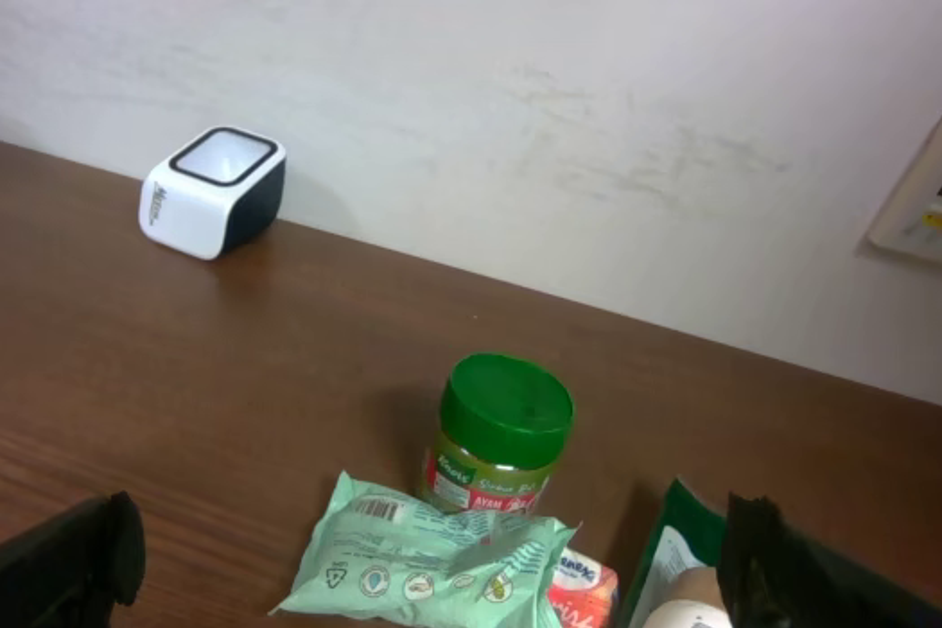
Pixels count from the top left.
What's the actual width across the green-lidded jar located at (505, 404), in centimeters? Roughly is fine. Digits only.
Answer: 6
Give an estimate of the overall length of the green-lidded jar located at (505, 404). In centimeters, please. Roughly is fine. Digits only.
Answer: 8
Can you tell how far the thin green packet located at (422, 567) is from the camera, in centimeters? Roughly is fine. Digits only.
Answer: 24
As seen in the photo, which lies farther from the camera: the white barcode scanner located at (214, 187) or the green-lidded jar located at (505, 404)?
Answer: white barcode scanner
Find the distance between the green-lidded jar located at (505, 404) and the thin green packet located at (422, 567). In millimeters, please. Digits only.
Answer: 84
